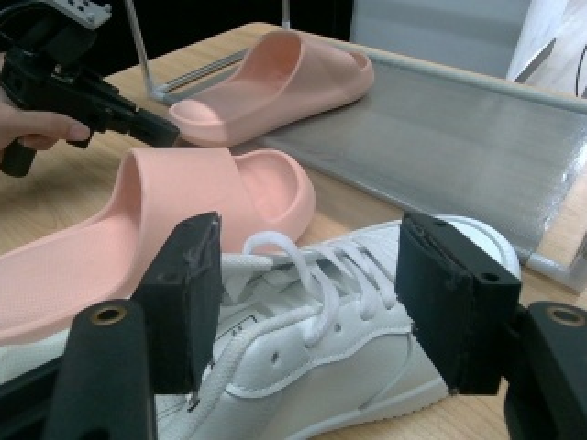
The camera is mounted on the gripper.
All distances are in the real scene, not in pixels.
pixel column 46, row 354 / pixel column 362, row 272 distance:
14 cm
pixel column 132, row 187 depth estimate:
28 cm
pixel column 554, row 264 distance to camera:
27 cm
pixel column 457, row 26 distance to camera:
160 cm
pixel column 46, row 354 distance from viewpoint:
15 cm
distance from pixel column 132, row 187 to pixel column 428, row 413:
23 cm
